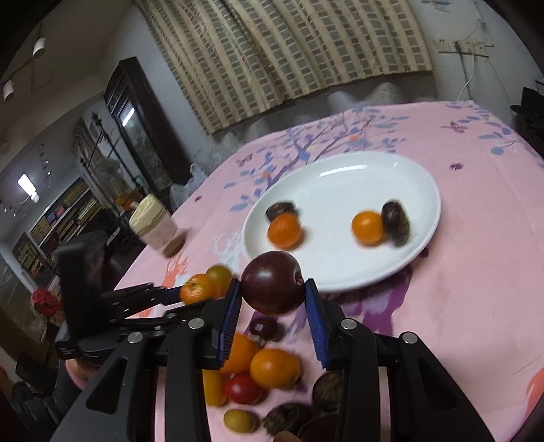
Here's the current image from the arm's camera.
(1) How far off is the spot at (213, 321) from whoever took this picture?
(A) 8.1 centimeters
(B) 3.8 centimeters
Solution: (A) 8.1 centimeters
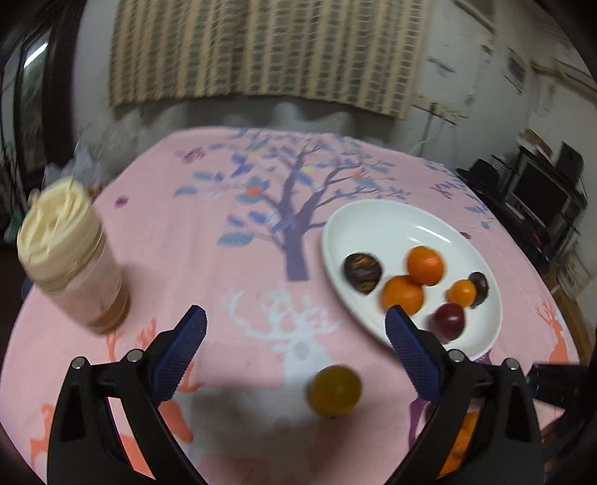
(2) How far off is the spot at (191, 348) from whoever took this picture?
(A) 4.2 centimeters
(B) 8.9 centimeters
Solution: (B) 8.9 centimeters
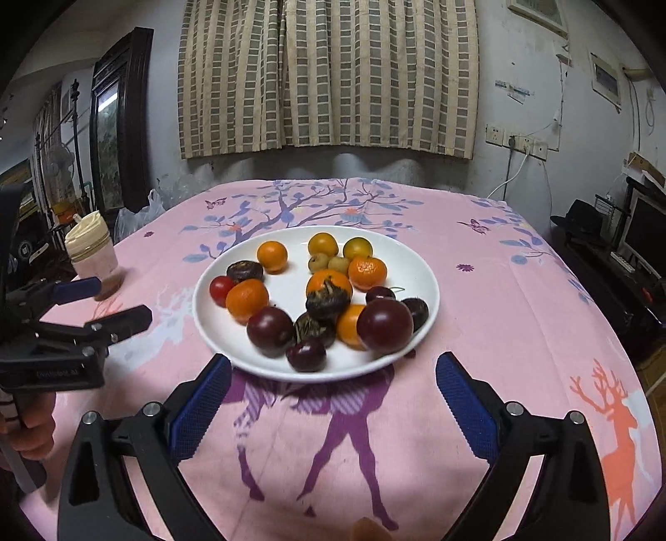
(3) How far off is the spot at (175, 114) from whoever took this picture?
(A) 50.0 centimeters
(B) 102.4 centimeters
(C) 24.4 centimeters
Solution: (B) 102.4 centimeters
